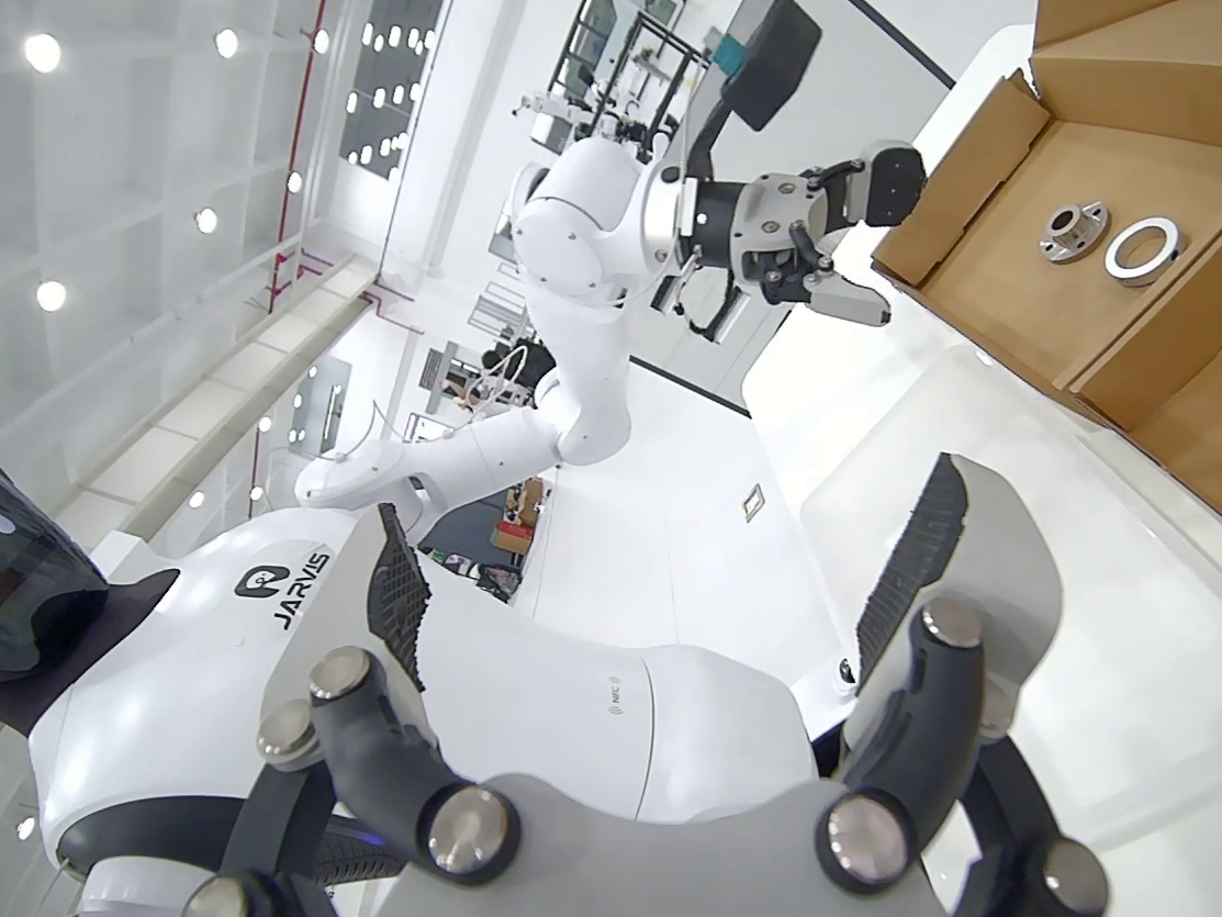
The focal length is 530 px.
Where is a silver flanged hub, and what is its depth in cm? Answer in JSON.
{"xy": [1074, 230], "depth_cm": 41.4}
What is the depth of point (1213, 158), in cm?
34.0
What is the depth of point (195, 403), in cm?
466.0
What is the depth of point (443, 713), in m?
0.40
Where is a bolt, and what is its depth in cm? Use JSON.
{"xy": [342, 669], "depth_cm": 7.9}
